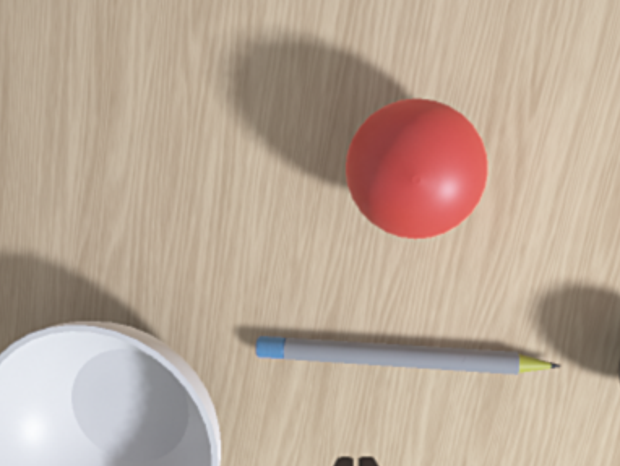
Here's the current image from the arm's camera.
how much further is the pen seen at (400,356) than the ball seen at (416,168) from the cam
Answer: approximately 6.9 cm
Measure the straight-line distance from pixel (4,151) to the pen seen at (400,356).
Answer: approximately 21.9 cm
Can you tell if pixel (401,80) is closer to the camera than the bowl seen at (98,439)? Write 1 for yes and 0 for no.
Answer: 1
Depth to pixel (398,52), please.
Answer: approximately 23.6 cm
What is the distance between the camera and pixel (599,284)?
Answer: approximately 24.5 cm
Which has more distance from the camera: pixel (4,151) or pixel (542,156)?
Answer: pixel (4,151)
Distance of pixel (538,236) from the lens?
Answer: approximately 24.5 cm
